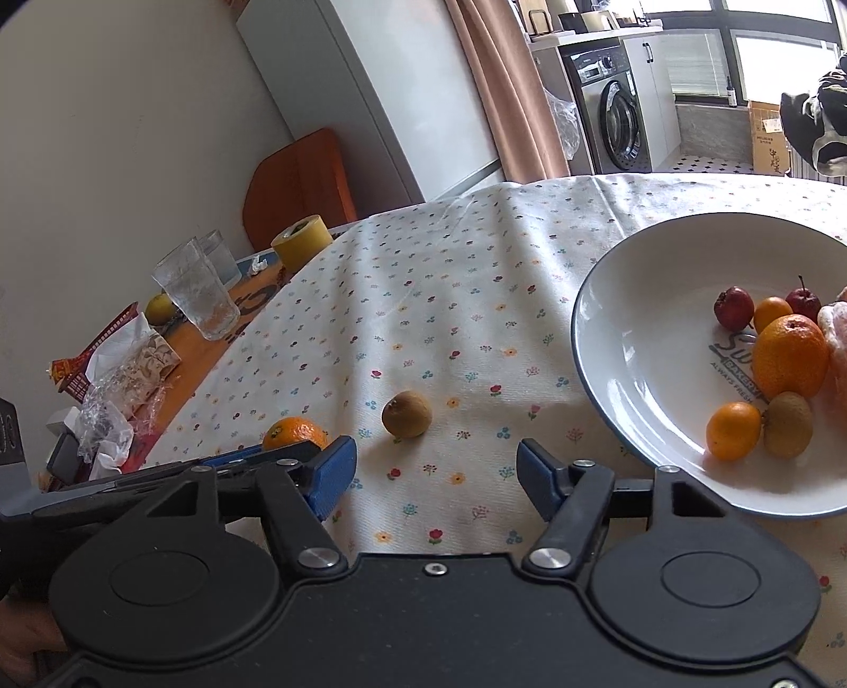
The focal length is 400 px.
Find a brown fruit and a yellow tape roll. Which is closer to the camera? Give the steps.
Brown fruit: at (407, 416), depth ~ 21.2 cm
Yellow tape roll: at (307, 237), depth ~ 49.3 cm
Comparison: 21.2 < 49.3
Answer: brown fruit
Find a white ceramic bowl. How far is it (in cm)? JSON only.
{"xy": [657, 364], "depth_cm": 18.3}
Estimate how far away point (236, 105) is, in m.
1.015
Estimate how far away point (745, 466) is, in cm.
12.3
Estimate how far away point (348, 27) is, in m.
0.684
